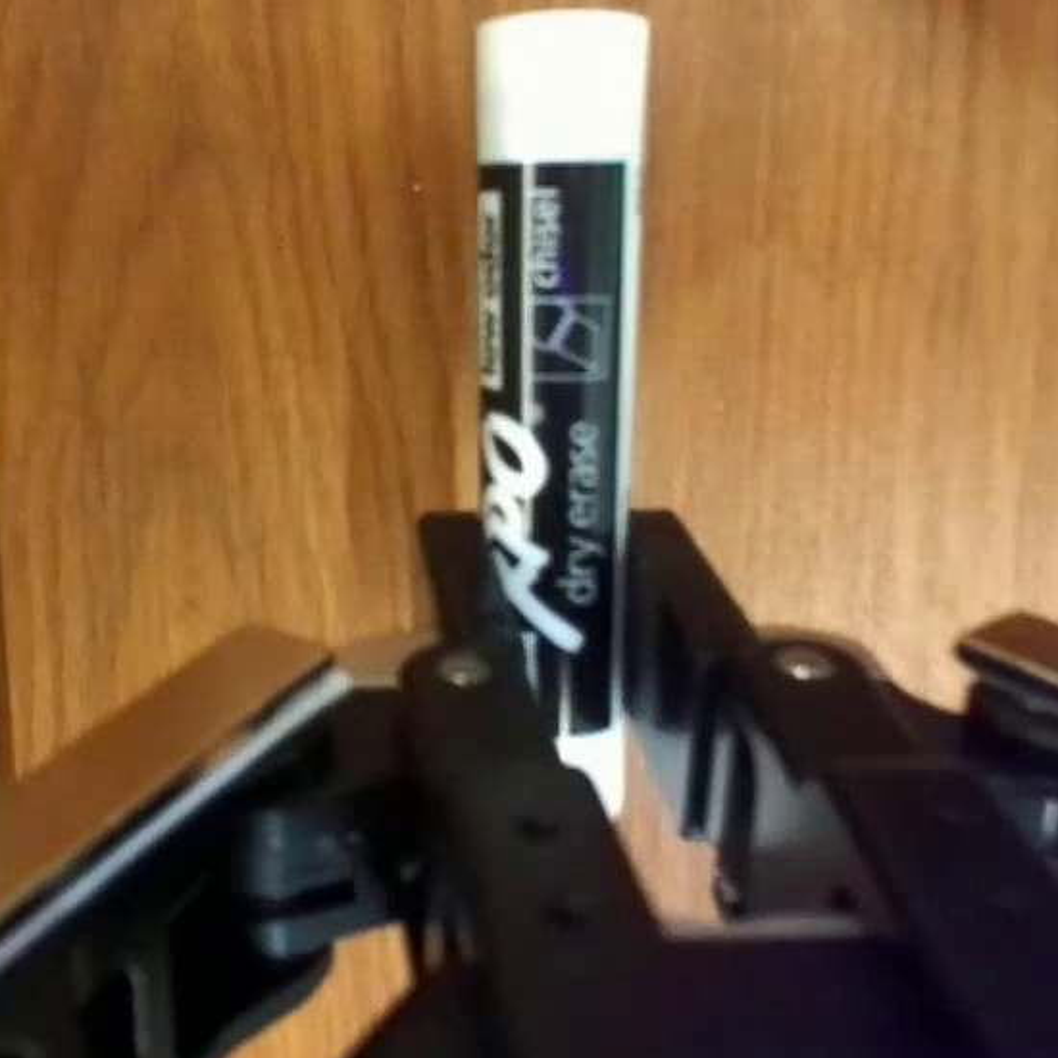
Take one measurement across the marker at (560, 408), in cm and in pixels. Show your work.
Real size: about 1.6 cm
Edge pixels: (482, 406), (630, 411)
Size in the image = sqrt((630 - 482)^2 + (411 - 406)^2) = 148 px
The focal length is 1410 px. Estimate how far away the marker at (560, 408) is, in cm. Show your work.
Distance = focal length * real size / size in the image = 1410 * 1.6 / 148 = 15.2 cm
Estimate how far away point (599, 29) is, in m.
0.145
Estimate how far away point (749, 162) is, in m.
0.216
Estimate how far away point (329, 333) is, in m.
0.234
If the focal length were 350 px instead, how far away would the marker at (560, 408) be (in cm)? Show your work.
Distance = focal length * real size / size in the image = 350 * 1.6 / 148 = 3.8 cm
